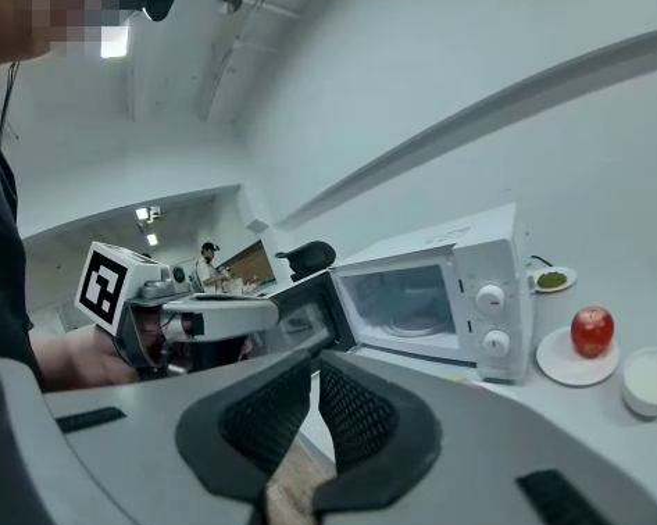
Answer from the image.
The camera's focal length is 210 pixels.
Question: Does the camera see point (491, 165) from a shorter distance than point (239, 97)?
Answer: yep

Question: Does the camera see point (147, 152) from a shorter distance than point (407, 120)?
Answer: nope

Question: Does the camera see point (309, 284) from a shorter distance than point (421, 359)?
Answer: nope

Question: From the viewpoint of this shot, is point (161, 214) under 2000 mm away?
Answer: nope

